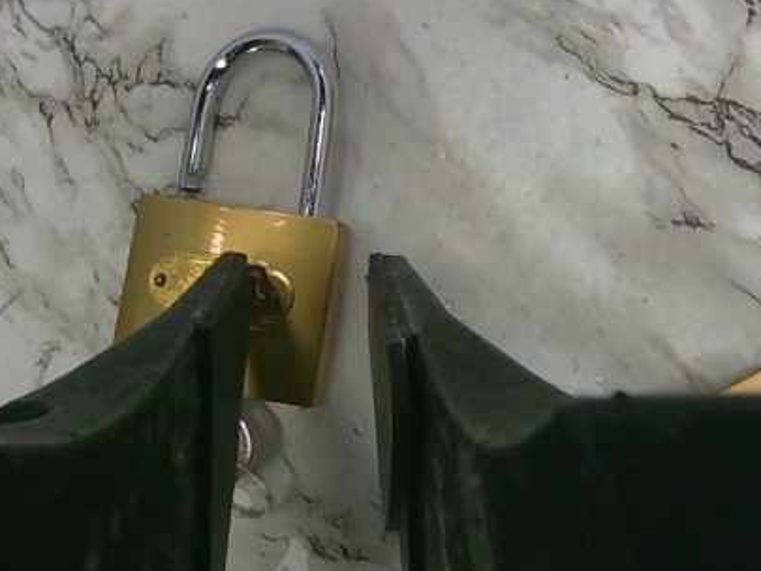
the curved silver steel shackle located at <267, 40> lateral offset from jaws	0.011 meters left
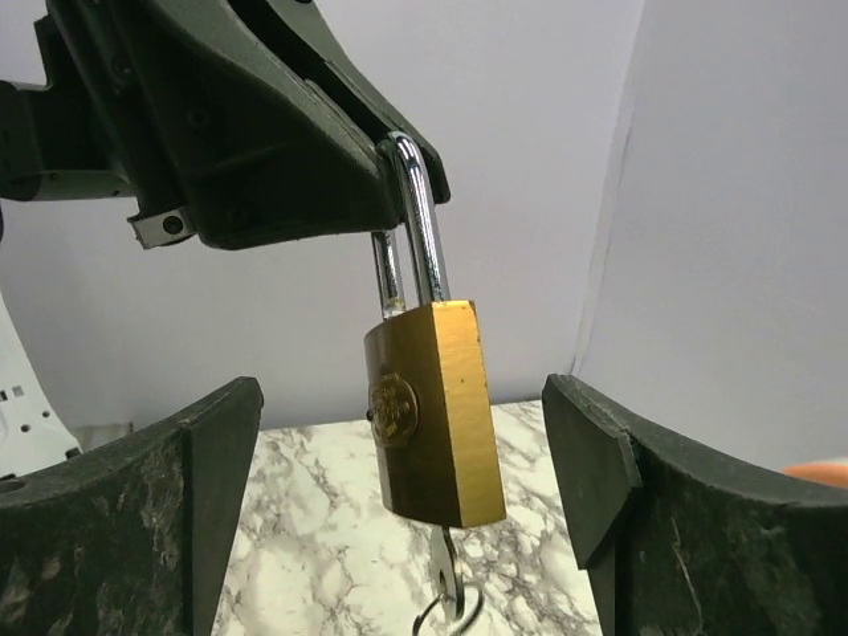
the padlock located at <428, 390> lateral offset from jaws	0.007 meters right
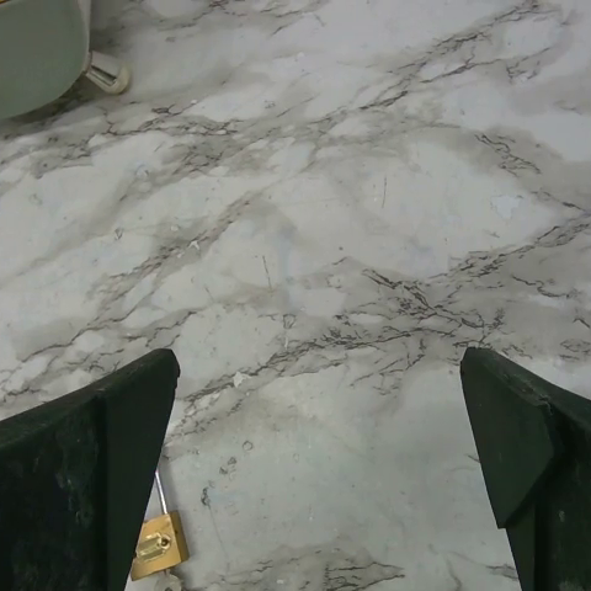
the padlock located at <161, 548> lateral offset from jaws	0.087 meters left
